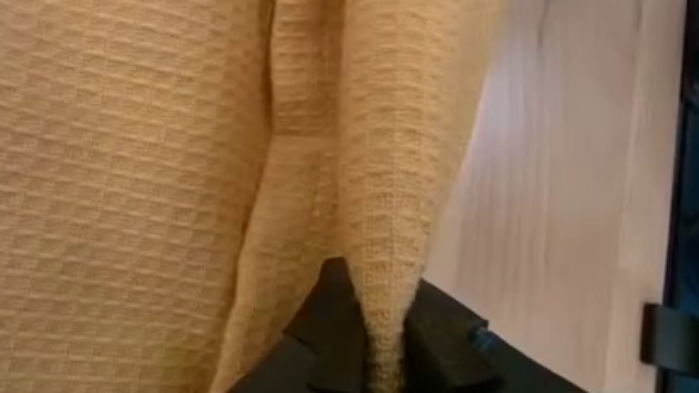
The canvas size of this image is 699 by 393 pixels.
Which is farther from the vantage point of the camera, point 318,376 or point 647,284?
point 647,284

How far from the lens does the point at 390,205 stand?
0.296 feet

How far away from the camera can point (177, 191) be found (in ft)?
0.400

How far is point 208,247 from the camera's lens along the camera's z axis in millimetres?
126

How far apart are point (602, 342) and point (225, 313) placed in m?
0.175

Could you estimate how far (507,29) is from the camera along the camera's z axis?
0.203m

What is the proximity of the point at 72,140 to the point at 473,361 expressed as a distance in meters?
0.089

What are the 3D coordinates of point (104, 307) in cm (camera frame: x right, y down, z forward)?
(-5.1, 2.3, 11.2)

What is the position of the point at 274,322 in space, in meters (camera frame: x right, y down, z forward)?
(-0.017, 0.028, 0.120)

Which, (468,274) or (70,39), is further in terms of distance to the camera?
(468,274)

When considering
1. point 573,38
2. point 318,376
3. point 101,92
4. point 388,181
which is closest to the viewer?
point 318,376

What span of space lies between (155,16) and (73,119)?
30 millimetres

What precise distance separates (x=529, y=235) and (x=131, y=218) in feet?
0.471

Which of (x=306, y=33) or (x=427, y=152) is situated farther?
(x=306, y=33)

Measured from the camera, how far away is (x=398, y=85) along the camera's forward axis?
0.311 ft

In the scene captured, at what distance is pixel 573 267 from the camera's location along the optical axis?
0.735ft

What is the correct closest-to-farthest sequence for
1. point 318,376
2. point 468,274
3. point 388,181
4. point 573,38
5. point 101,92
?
point 318,376 < point 388,181 < point 101,92 < point 468,274 < point 573,38

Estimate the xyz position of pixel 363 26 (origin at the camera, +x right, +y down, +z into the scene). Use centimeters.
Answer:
(0.2, -3.1, 10.0)

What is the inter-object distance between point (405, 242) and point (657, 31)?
26.2 centimetres

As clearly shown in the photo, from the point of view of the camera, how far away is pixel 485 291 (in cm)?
18.6

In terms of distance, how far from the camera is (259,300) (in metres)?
0.121

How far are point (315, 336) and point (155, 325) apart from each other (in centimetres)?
6.0

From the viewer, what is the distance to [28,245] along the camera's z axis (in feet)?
0.338
